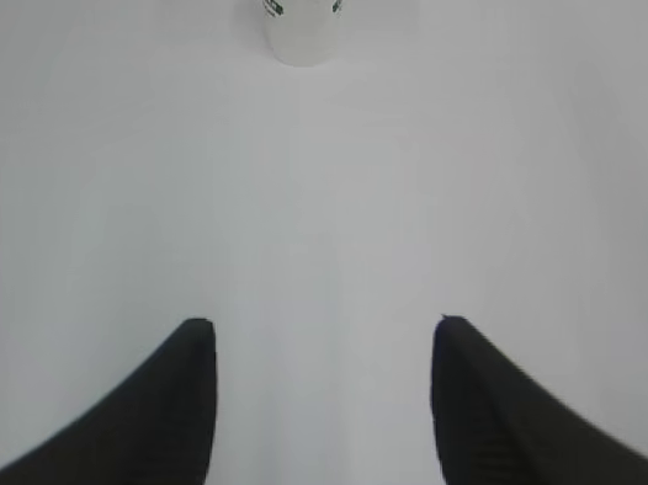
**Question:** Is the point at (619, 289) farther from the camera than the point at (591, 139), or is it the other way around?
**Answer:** The point at (591, 139).

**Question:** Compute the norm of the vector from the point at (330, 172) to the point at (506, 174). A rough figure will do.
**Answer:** About 0.13 m.

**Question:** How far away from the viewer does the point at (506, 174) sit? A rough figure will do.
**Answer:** About 0.44 m.

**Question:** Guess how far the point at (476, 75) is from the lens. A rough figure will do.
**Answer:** About 0.50 m.

